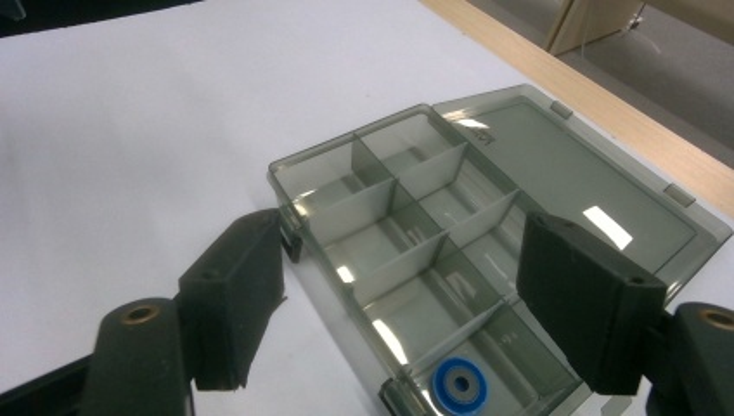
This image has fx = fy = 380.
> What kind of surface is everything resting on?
A white tabletop with a wooden edge
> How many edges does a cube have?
A cube has twelve edges.
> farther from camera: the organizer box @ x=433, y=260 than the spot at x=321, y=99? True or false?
False
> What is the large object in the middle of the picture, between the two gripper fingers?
A clear plastic compartment box
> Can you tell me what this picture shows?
A robot gripper's dark fingers are held over an open, see-through divided box with a round blue item in one of its compartments.
